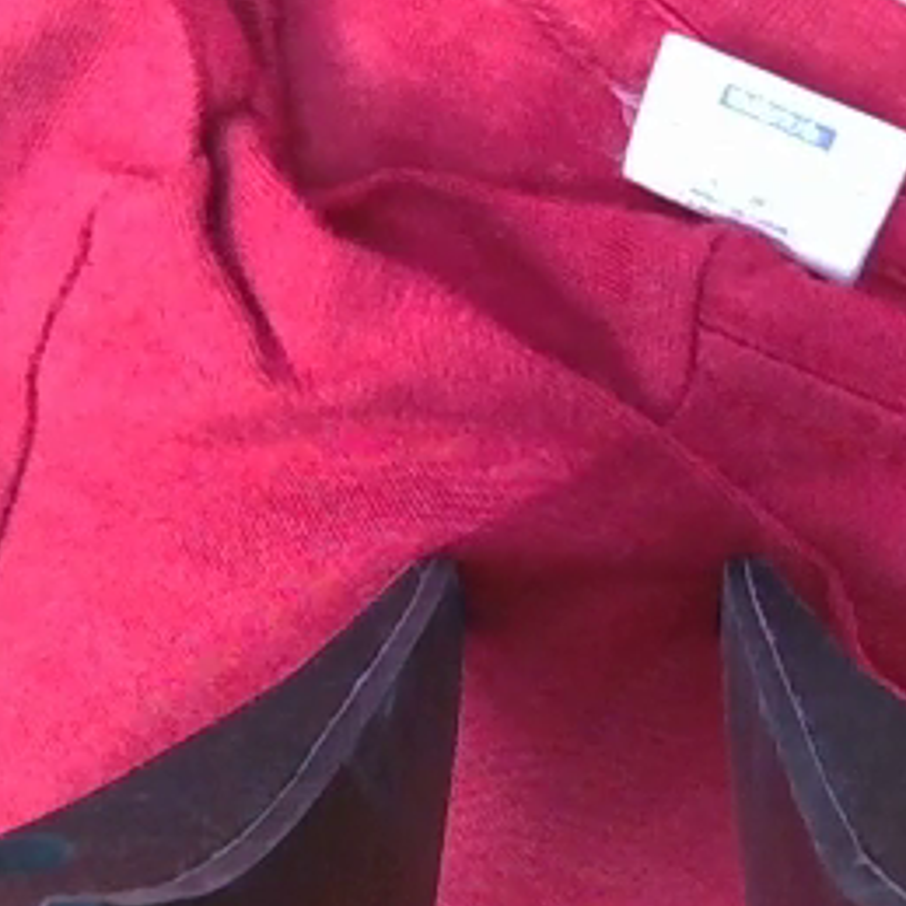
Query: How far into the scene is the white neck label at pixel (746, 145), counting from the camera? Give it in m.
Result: 0.138 m
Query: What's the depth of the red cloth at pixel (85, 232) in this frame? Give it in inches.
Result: 6.1 in
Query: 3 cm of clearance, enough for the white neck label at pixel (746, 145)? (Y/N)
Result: Y
